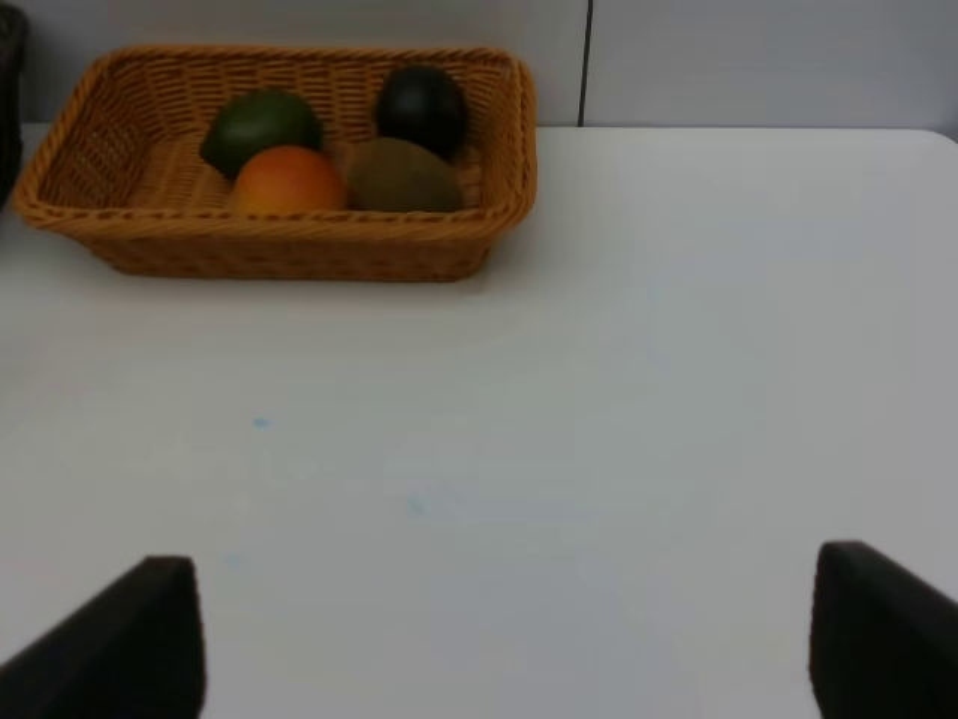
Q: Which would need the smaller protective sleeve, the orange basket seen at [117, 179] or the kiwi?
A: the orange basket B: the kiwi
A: B
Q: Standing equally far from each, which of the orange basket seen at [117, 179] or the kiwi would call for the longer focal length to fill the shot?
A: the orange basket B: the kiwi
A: B
